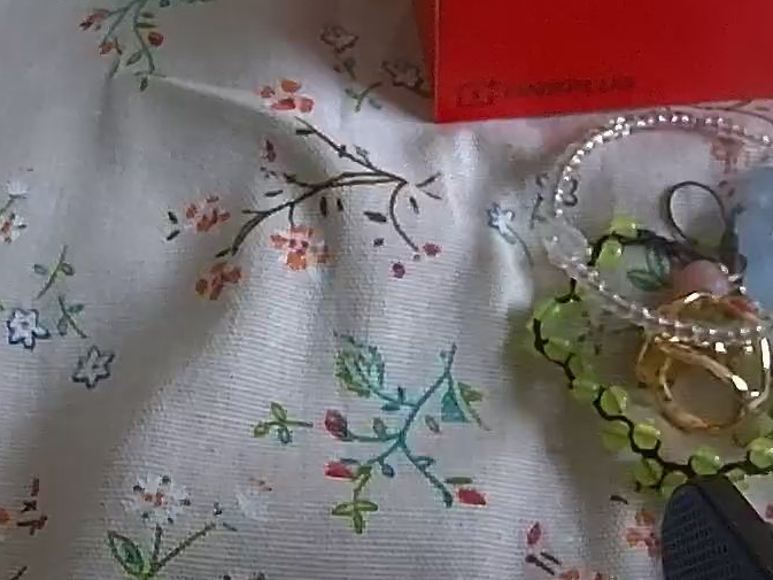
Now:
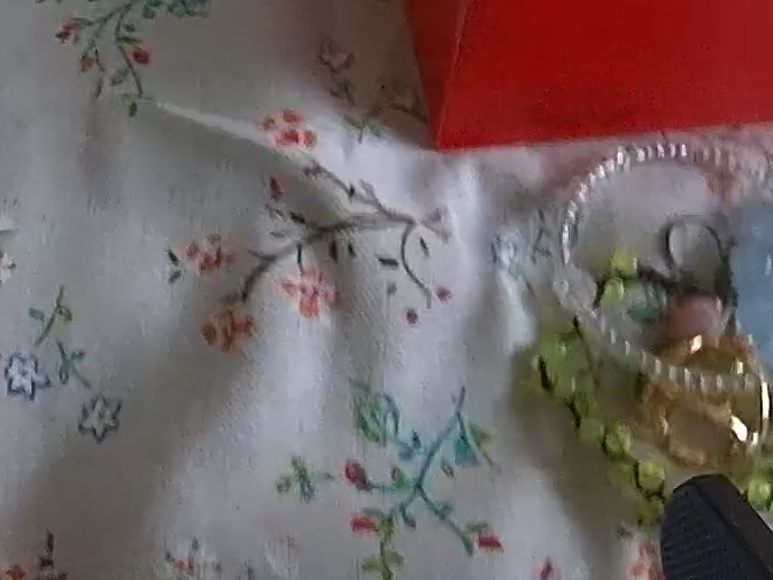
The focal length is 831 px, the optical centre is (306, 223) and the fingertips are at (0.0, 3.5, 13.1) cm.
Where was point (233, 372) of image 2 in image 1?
[217, 319]
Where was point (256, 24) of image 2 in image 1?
[263, 8]
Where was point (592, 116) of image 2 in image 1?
[591, 87]
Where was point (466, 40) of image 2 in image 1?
out of view
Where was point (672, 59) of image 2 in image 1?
[666, 21]
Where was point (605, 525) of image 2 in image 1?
[600, 490]
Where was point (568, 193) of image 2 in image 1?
[564, 158]
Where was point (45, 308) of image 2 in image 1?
[48, 264]
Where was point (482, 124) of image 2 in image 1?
[477, 92]
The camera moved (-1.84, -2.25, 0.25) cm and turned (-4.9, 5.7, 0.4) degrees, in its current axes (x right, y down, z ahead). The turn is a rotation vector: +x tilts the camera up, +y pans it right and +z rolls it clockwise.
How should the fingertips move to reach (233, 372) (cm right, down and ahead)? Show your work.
Same point in image 1: (217, 319)
Lens distortion: small
With the camera's turn undone = (217, 319) rotated by (4.9, -5.7, -0.4) degrees = (133, 249)
Shift in y = 249 − 372 = -123 px
Pixels from centre = 249 − 223 = 26 px
Depth = (focal length × move down − pixels from centre × move ahead) ÷ shift = (831 × (-2.25) − 26 × 0.25) ÷ (-123) = (-1869.75 − 6.5) ÷ (-123) = -1876.25 ÷ (-123) = 15.3 cm
Right of the camera = (x − centre x) × depth ÷ focal length = (233 − 306) × 15.3 ÷ 831 = -1.3 cm
Down from the camera = (y − centre y) × depth ÷ focal length = (372 − 223) × 15.3 ÷ 831 = 2.7 cm
Offset = (right, down, depth) − fingertips = (-1.3, 2.7, 15.3) − (0.0, 3.5, 13.1) = (-1.3, -0.8, 2.2) cm
Is that point where the fingertips would close? no
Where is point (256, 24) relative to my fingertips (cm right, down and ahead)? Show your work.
Same point in image 1: (263, 8)
Lens distortion: small
With the camera's turn undone = (263, 8) rotated by (4.9, -5.7, -0.4) degrees = (175, -72)
Shift in y = -72 − 24 = -96 px
Pixels from centre = -72 − 223 = -295 px
Depth = (focal length × move down − pixels from centre × move ahead) ÷ shift = (831 × (-2.25) − (-295) × 0.25) ÷ (-96) = (-1869.75 − (-73.75)) ÷ (-96) = -1796 ÷ (-96) = 18.7 cm
Right of the camera = (x − centre x) × depth ÷ focal length = (256 − 306) × 18.7 ÷ 831 = -1.1 cm
Down from the camera = (y − centre y) × depth ÷ focal length = (24 − 223) × 18.7 ÷ 831 = -4.5 cm
Offset = (right, down, depth) − fingertips = (-1.1, -4.5, 18.7) − (0.0, 3.5, 13.1) = (-1.1, -8.0, 5.6) cm
Is that point where the fingertips would close? no
